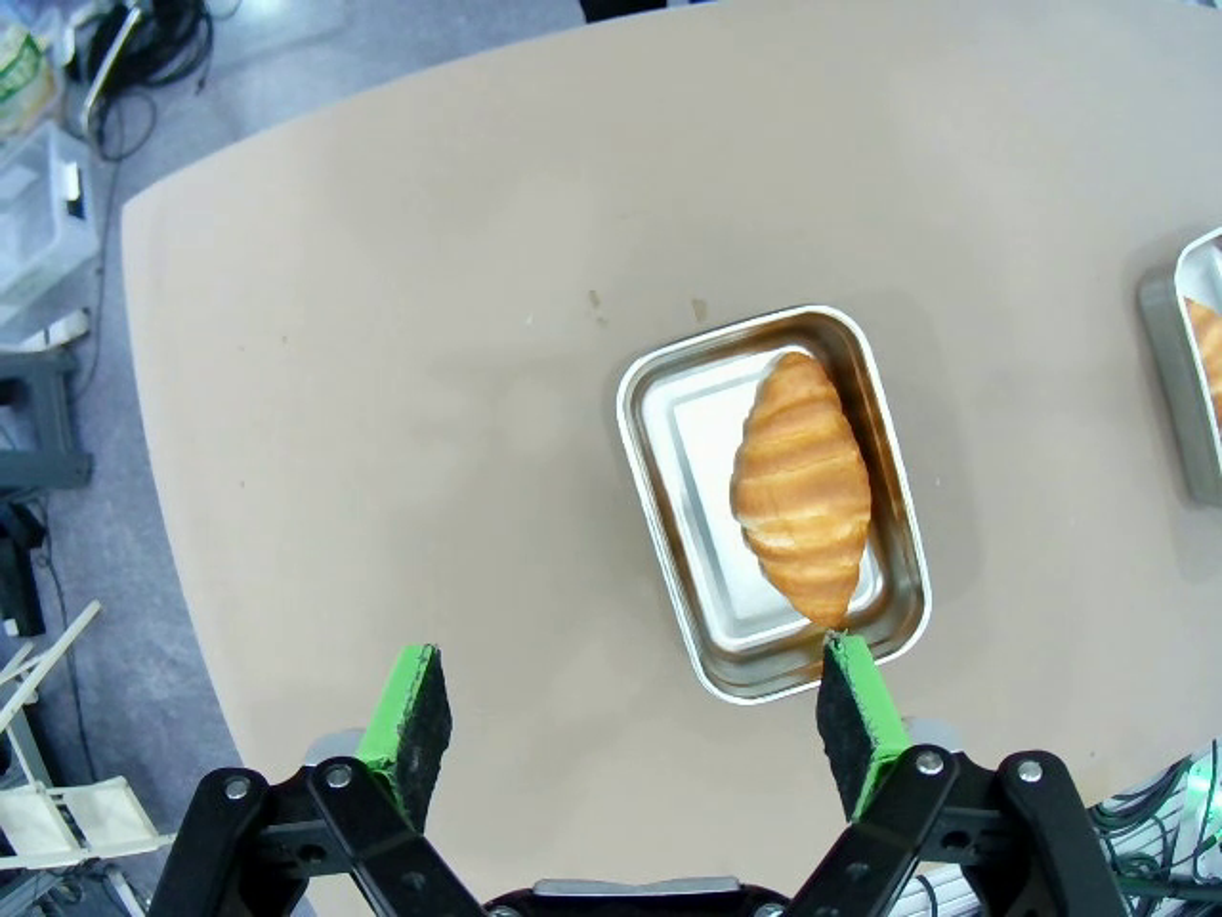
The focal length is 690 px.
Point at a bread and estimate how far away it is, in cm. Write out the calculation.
Position in the image: (799, 488)
Opposite edges: (800, 354), (800, 612)
Span in pixels = 612 - 354 = 258 px
Real span ≈ 13.6 cm
Distance from the camera = focal length * real span / span in pixels = 690 * 13.6 / 258 = 36.4 cm
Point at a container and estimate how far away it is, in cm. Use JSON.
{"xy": [684, 400], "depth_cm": 36.9}
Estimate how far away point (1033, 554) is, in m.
0.37
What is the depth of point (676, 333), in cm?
37.1
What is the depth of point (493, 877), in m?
0.41
